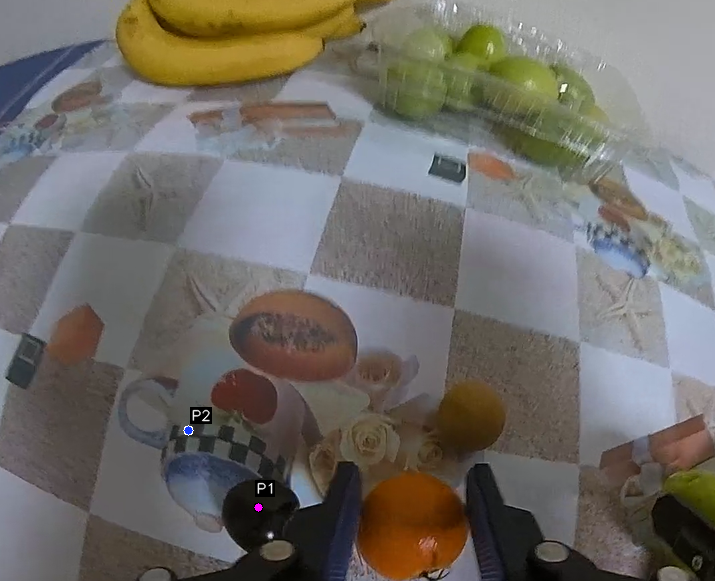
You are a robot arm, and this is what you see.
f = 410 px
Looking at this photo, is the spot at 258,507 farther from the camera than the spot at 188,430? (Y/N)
N

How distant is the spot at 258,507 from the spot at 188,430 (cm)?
5 cm

